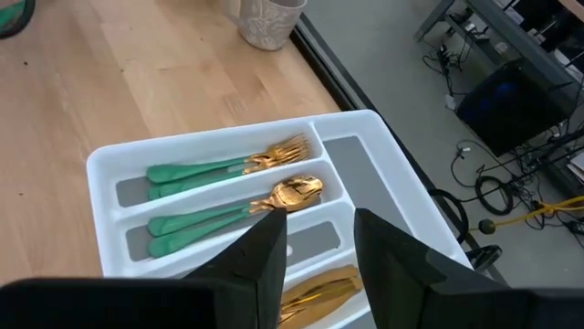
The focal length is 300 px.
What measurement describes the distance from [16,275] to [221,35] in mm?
415

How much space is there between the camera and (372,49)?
223.4 centimetres

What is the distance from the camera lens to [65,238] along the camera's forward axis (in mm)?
280

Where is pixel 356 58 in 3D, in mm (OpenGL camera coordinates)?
(449, 774, -2104)

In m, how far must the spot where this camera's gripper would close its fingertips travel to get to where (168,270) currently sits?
0.241

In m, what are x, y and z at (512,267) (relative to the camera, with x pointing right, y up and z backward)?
(1.187, -0.546, -1.583)

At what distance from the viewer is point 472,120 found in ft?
6.990

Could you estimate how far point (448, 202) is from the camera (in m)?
1.649

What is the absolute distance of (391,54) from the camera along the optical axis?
2.303 metres

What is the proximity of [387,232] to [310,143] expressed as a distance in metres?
0.324

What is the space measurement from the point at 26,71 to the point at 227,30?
286mm

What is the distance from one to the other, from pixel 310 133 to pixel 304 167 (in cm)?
5.2

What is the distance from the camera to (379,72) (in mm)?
2113

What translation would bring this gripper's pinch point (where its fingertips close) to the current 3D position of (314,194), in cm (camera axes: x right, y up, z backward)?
(1.5, -1.6, -25.9)

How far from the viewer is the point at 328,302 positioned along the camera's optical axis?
32.6 cm

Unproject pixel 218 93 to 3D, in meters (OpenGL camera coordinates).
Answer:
(-0.110, 0.107, -0.433)

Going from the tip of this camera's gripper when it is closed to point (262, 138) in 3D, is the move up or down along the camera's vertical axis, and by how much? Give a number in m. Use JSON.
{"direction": "up", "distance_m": 0.055}

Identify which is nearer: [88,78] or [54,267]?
[54,267]

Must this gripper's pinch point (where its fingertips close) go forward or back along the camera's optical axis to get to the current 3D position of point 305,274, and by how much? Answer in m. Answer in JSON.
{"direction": "forward", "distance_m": 0.216}

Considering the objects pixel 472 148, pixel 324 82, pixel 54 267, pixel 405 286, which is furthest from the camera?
pixel 472 148

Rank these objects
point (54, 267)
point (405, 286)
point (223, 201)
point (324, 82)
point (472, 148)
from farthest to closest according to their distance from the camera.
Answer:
point (472, 148) → point (324, 82) → point (223, 201) → point (54, 267) → point (405, 286)

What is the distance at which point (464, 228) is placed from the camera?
1426mm

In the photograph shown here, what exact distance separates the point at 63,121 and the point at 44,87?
0.176 ft

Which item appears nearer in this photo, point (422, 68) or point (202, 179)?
point (202, 179)

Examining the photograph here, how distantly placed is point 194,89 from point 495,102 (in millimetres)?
2201

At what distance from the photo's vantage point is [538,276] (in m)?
1.624

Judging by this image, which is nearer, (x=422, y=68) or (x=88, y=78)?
(x=88, y=78)
